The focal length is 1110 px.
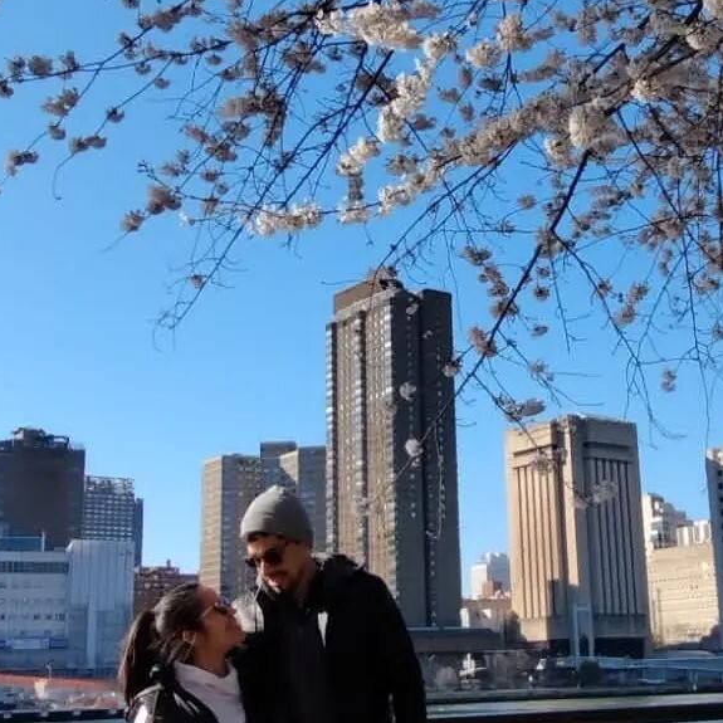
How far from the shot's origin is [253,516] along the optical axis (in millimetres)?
2890

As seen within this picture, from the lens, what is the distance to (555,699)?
43938mm

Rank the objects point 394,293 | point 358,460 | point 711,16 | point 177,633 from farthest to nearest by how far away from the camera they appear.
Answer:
1. point 358,460
2. point 394,293
3. point 711,16
4. point 177,633

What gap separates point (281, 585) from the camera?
2886mm

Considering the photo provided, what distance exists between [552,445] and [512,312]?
59cm

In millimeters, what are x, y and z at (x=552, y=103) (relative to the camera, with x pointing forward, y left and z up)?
(4282, -727, 962)

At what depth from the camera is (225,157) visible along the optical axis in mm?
4691

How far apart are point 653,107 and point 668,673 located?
57368mm

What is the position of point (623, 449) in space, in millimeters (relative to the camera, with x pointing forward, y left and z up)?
(5647, -1351, -456)

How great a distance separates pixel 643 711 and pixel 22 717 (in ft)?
165

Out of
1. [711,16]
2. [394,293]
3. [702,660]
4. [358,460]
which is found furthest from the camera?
[702,660]

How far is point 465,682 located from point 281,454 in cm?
4515

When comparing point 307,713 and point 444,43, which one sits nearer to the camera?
point 307,713

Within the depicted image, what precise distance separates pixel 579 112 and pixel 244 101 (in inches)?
53.4

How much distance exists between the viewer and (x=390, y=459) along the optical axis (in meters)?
5.14

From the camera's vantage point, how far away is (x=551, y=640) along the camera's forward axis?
52.2 meters

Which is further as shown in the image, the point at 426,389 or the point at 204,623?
the point at 426,389

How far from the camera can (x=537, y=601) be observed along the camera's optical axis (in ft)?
124

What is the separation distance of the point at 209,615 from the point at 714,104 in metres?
2.97

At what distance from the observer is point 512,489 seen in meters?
7.76

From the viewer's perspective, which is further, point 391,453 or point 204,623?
point 391,453

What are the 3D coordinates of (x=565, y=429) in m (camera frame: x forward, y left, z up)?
(4.91, -0.91, -0.31)

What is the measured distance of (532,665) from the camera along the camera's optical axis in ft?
186
